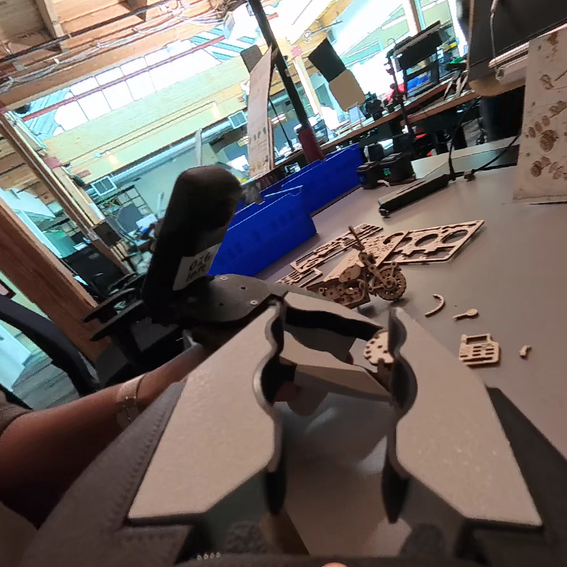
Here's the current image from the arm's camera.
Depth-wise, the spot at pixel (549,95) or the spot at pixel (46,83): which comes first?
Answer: spot at pixel (549,95)
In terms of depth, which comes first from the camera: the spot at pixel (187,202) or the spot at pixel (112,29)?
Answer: spot at pixel (187,202)
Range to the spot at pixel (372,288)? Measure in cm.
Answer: 38
